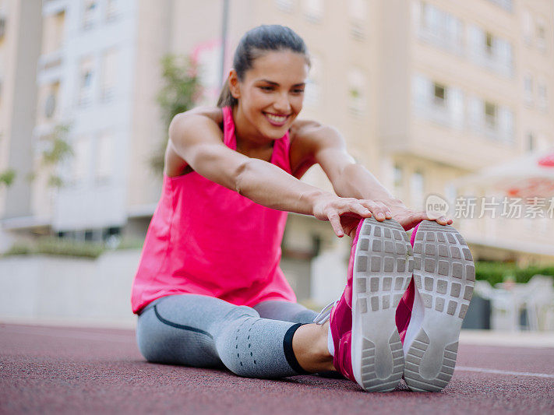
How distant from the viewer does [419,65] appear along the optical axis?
18.4 meters

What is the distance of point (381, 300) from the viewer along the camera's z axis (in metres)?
1.59

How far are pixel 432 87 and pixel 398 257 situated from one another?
18.3 metres

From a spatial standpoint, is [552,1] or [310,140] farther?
[552,1]

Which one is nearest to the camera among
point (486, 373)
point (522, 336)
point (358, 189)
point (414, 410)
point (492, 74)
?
point (414, 410)

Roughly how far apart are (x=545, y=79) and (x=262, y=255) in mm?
24793

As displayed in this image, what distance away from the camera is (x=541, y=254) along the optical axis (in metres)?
23.4

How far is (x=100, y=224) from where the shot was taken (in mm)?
18112

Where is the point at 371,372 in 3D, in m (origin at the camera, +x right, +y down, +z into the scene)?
(0.24, 0.42, 1.60)

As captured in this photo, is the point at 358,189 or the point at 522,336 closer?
the point at 358,189

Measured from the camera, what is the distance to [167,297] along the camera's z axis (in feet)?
7.94

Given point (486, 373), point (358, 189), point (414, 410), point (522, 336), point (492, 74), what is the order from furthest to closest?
point (492, 74)
point (522, 336)
point (486, 373)
point (358, 189)
point (414, 410)

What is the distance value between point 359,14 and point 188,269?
1740 cm

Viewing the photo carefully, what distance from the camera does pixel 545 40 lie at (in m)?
24.4

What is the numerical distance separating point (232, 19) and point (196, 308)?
50.1 feet

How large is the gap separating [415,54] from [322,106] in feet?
11.8

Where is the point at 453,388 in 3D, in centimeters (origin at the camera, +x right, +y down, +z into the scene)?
(54, 56, 194)

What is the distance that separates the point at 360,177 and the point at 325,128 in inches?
16.9

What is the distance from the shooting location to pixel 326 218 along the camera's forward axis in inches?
66.2

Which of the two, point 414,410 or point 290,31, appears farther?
point 290,31

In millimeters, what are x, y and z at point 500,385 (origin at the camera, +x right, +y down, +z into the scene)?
(760, 604, 2125)

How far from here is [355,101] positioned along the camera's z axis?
1820 cm

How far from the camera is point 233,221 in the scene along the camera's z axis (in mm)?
2480
